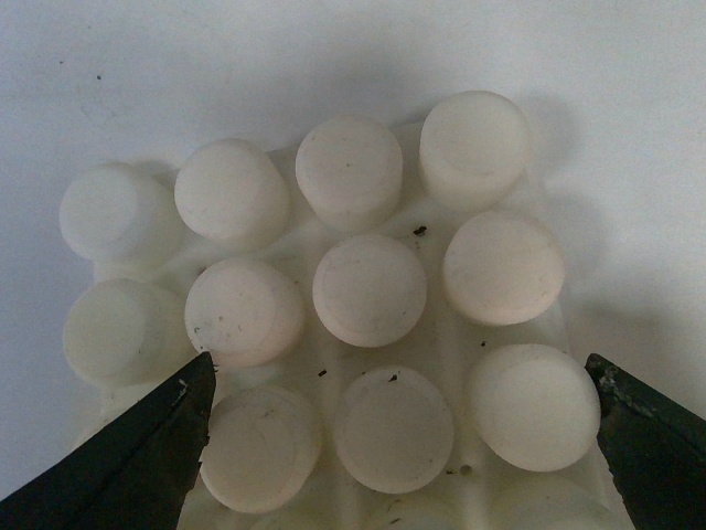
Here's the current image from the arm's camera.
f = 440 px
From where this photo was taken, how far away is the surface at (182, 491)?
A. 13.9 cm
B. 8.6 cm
B. 8.6 cm
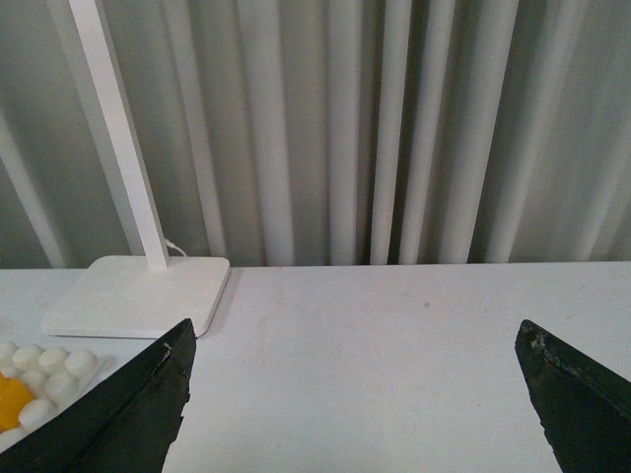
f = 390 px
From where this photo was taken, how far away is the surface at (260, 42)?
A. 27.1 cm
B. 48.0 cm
B. 48.0 cm
